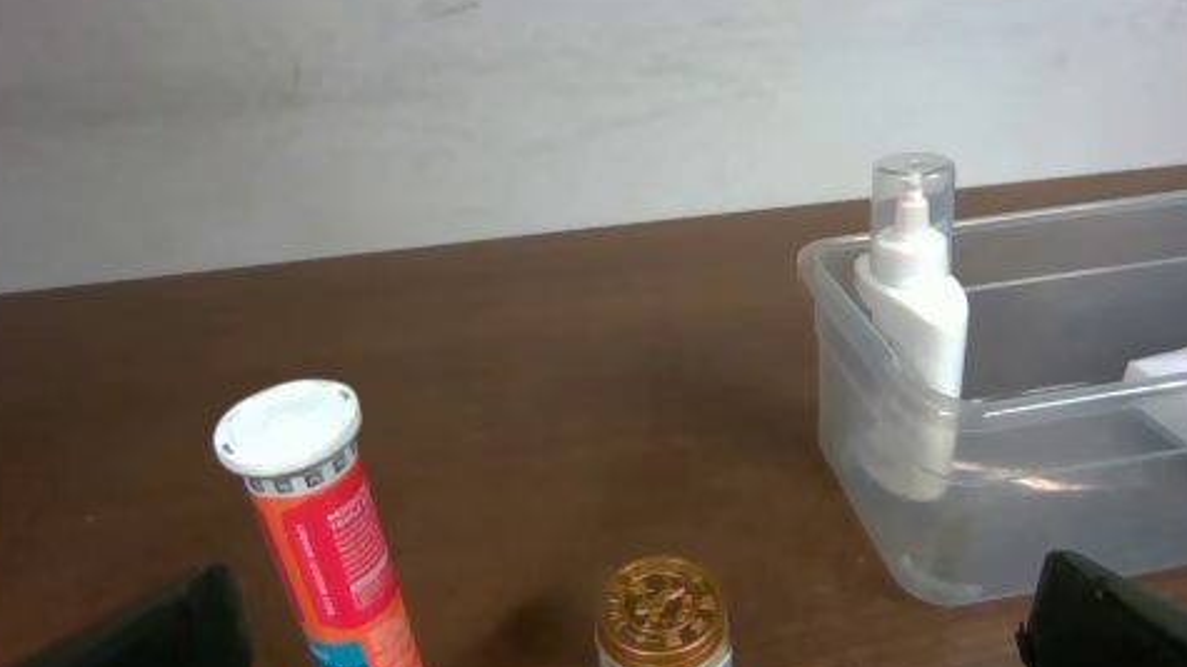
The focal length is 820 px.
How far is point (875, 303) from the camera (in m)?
0.319
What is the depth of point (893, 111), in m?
0.619
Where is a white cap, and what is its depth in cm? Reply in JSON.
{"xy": [288, 425], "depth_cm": 19.7}
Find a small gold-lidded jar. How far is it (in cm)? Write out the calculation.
Pixel: (660, 620)
Edges: (600, 655), (728, 655)
Size in the image = 728 − 600 = 128 px
Actual size ≈ 3.8 cm
Distance = focal length × actual size / size in the image = 820 × 3.8 / 128 = 24.3 cm
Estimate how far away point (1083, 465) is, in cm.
26.2
